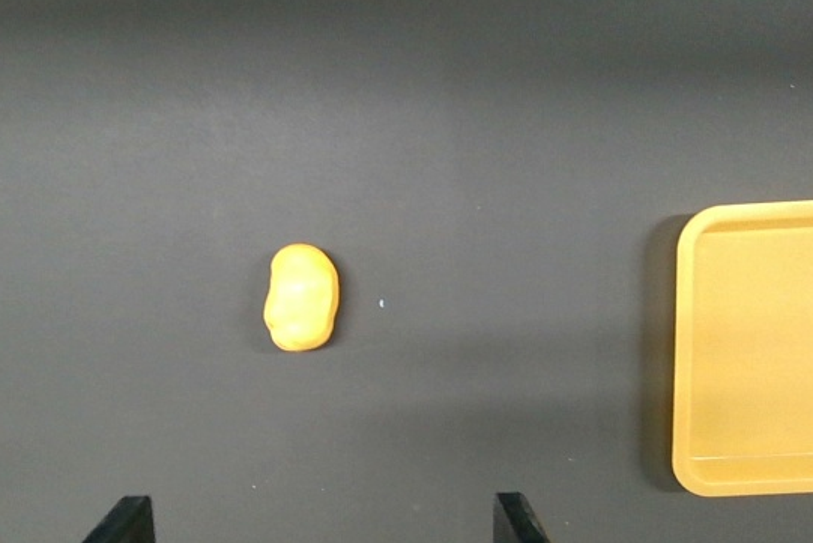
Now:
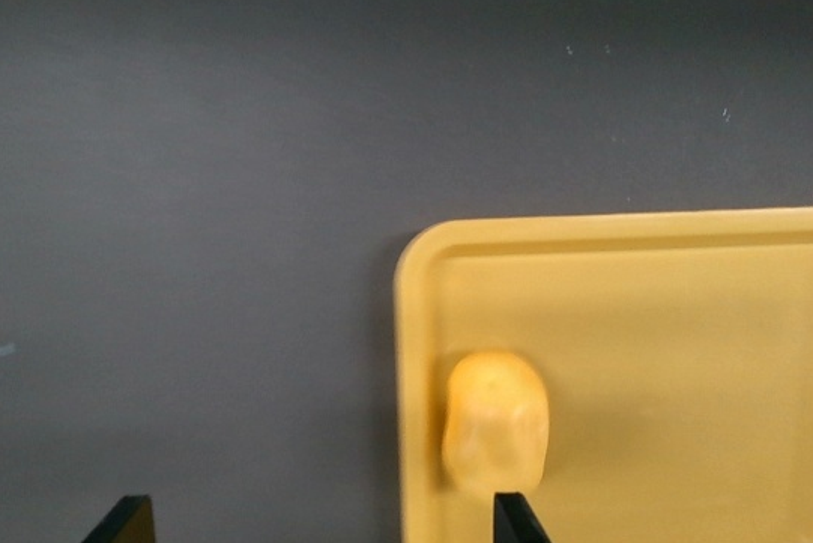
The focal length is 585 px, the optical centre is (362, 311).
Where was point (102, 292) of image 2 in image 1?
[458, 261]
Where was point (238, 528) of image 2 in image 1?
[541, 431]
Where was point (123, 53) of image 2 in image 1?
[484, 96]
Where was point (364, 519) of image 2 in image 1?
[633, 424]
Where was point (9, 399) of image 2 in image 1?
[386, 338]
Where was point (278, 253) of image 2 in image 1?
[583, 232]
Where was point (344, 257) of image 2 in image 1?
[629, 234]
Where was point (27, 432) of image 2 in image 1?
[397, 362]
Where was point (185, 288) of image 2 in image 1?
[517, 257]
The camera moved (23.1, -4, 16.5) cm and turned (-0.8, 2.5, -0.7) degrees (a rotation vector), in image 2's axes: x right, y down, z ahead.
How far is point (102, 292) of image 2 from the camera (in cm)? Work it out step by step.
Match in image 1: (458, 261)
Lens distortion: small
Corrected for the turn = (458, 261) rotated by (0.8, -2.5, 0.7) degrees = (433, 254)
Shift in x = 433 − 102 = 331 px
Pixels from centre = 433 − 362 = 71 px
Depth = (focal length × move right − pixels from centre × move ahead) ÷ shift = (585 × 23.1 − 71 × 16.5) ÷ 331 = (13513.5 − 1171.5) ÷ 331 = 12342 ÷ 331 = 37.3 cm
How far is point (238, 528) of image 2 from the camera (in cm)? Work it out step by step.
Match in image 1: (541, 431)
Lens distortion: small
Corrected for the turn = (541, 431) rotated by (0.8, -2.5, 0.7) degrees = (512, 423)
Shift in x = 512 − 238 = 274 px
Pixels from centre = 512 − 362 = 150 px
Depth = (focal length × move right − pixels from centre × move ahead) ÷ shift = (585 × 23.1 − 150 × 16.5) ÷ 274 = (13513.5 − 2475) ÷ 274 = 11038.5 ÷ 274 = 40.3 cm
